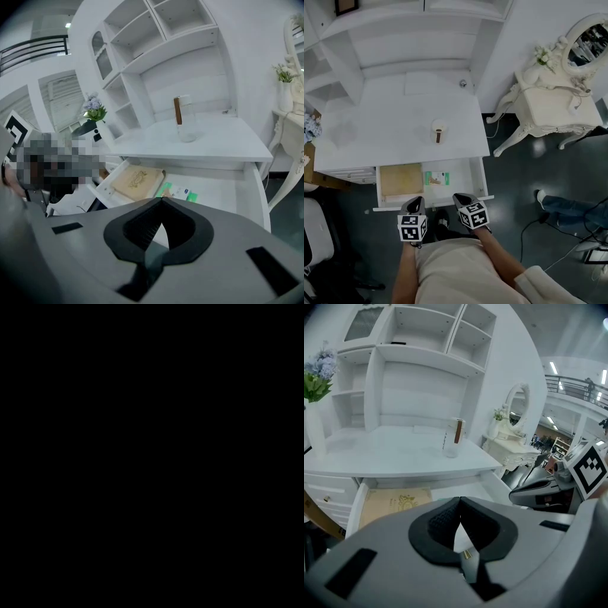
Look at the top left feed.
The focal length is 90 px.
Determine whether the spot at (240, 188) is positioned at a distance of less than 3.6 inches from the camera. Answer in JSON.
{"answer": false}
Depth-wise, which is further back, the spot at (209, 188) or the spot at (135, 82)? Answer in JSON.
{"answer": "spot at (135, 82)"}
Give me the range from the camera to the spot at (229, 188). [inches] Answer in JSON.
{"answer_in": 8.7}
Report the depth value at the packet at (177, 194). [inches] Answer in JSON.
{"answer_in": 10.5}
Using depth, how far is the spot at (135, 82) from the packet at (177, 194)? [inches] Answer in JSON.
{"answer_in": 34.6}
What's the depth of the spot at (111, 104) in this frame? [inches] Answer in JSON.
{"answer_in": 31.1}
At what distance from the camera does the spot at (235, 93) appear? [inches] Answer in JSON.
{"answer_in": 11.8}
